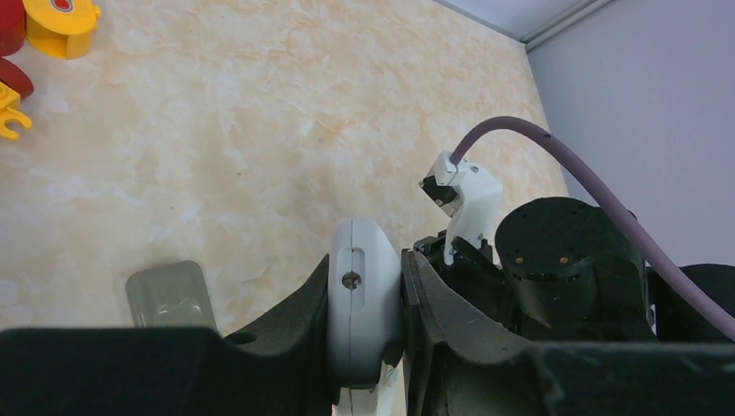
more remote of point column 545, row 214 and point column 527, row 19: Point column 527, row 19.
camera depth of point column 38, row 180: 0.263 m.
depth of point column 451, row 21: 0.661 m.
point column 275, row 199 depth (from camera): 0.367 m.
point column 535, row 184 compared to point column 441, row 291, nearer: Point column 441, row 291.
